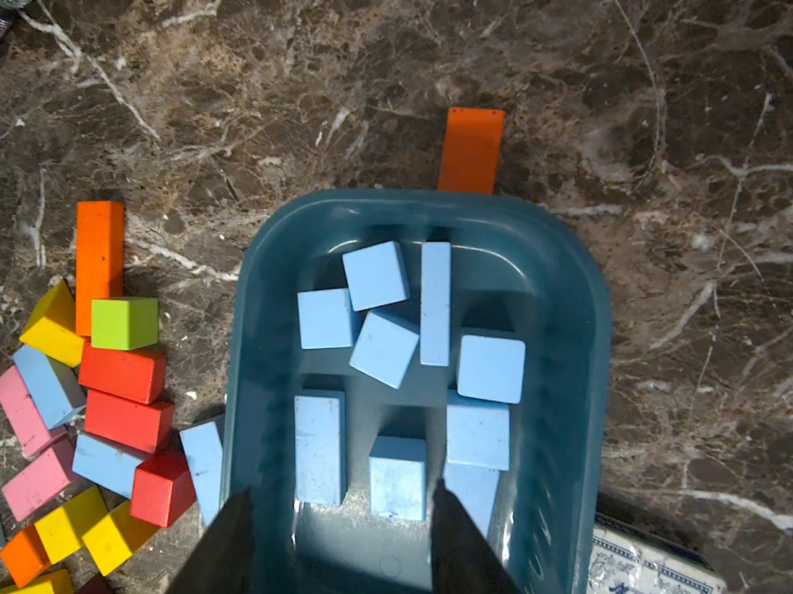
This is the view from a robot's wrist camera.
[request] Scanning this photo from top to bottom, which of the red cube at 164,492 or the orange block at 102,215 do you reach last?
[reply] the red cube
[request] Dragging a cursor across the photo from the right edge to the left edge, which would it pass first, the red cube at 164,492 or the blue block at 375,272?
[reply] the blue block
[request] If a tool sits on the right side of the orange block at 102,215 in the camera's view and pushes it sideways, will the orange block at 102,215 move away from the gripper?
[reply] yes
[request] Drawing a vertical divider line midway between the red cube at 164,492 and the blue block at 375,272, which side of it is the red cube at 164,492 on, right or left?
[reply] left
